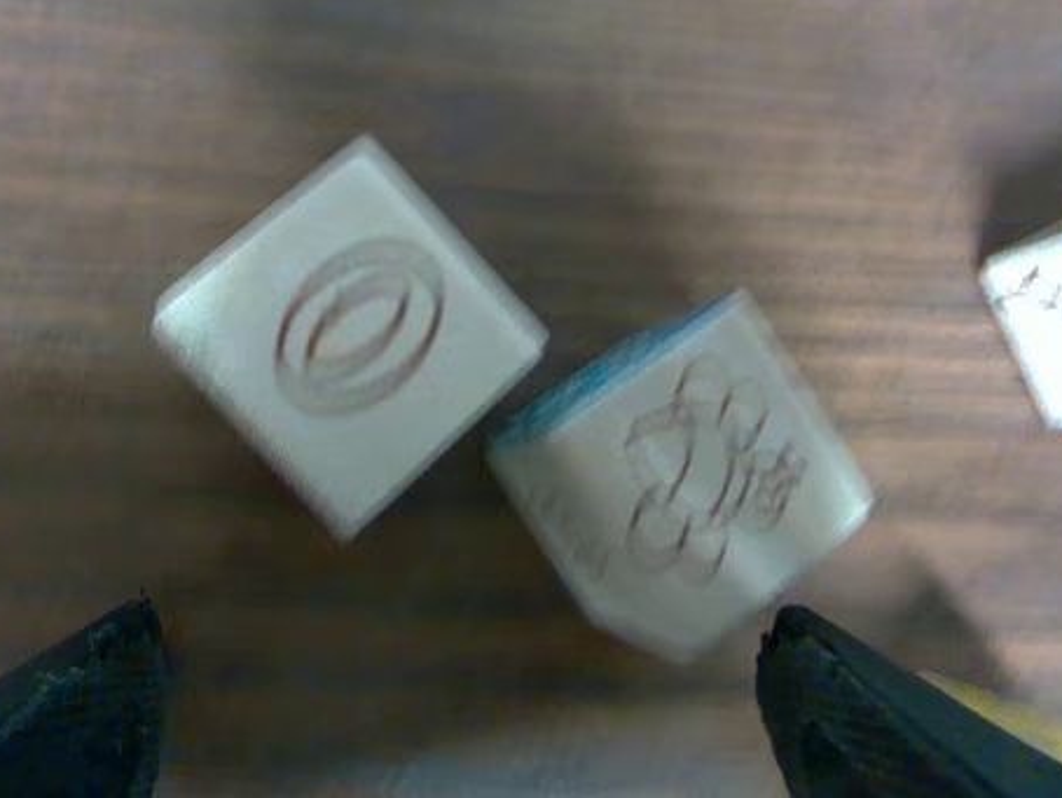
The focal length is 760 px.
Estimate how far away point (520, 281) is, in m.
0.12
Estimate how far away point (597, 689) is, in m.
0.11
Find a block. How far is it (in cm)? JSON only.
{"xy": [347, 328], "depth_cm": 7.9}
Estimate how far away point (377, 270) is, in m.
0.08
